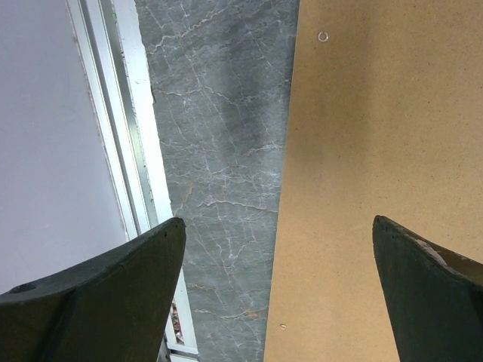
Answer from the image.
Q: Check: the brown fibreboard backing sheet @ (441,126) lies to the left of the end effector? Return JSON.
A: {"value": false}
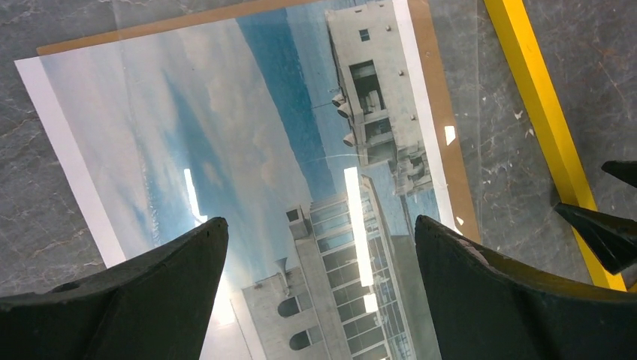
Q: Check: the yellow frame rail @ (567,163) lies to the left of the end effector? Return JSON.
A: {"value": false}
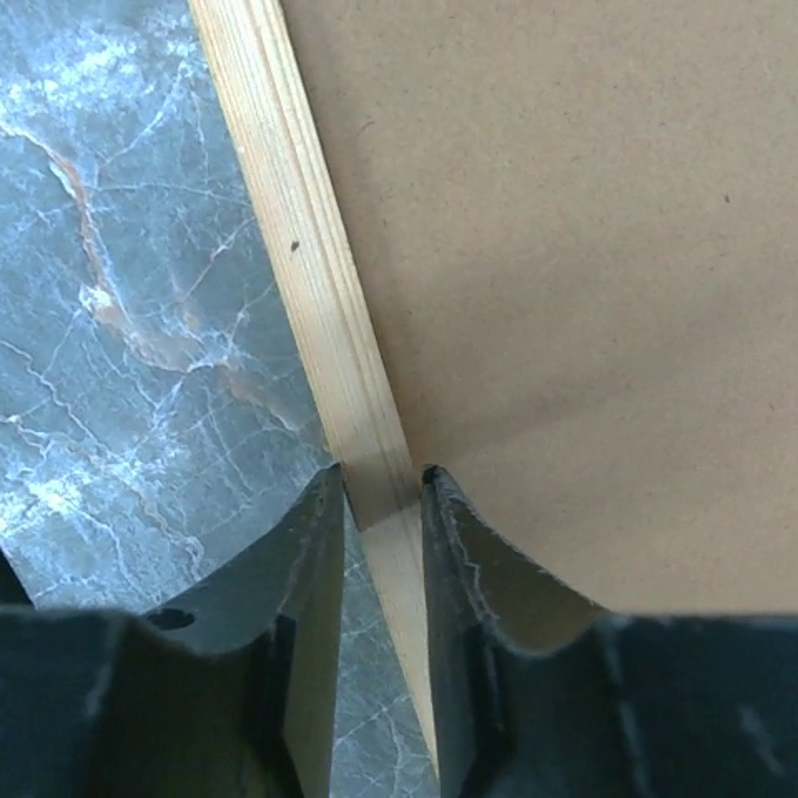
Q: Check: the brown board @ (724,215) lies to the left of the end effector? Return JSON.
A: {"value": false}
